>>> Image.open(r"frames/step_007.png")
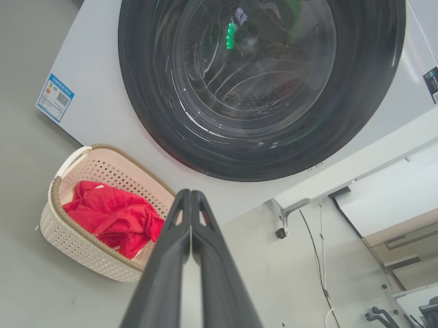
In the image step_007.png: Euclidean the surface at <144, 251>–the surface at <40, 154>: 31 centimeters.
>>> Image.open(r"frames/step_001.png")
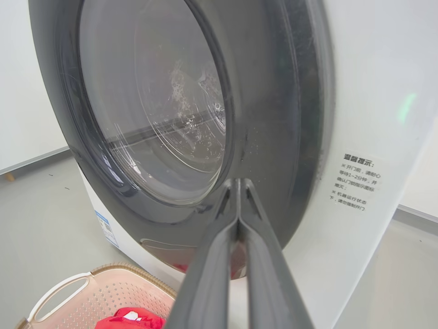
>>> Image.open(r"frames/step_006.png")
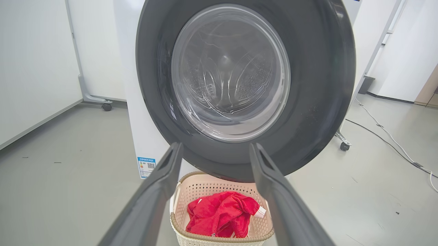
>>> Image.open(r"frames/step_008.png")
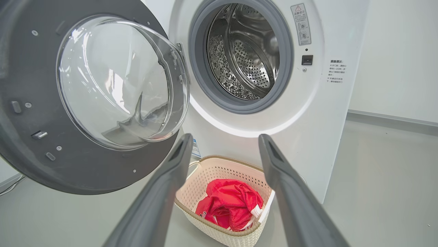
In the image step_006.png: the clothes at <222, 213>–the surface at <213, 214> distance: 4 centimeters.
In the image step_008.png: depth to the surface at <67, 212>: 68 centimeters.
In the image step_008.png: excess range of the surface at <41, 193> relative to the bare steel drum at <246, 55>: 22 centimeters.
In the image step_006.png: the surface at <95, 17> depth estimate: 79 centimeters.
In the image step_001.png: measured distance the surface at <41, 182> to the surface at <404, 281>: 130 centimeters.
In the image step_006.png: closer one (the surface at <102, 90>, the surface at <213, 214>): The surface at <213, 214>.
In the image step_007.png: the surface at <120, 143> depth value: 49 centimeters.
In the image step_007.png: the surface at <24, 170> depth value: 40 centimeters.
